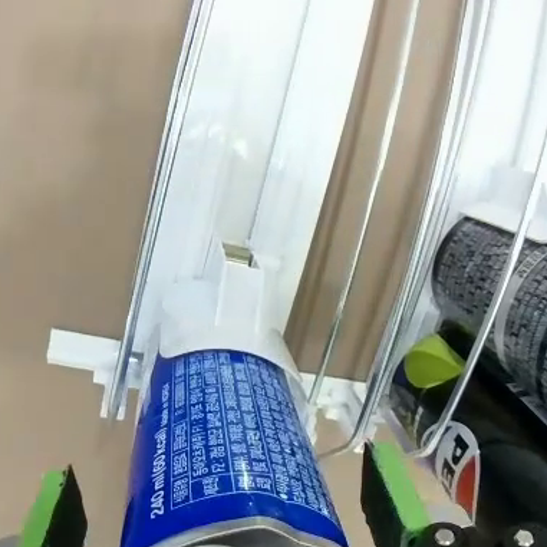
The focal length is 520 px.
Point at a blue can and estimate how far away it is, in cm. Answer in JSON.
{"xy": [233, 484], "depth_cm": 10.4}
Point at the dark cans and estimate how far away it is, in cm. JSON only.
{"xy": [541, 329], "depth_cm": 13.9}
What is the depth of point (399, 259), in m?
0.223
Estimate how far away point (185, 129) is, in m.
0.194
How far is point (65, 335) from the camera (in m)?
0.226
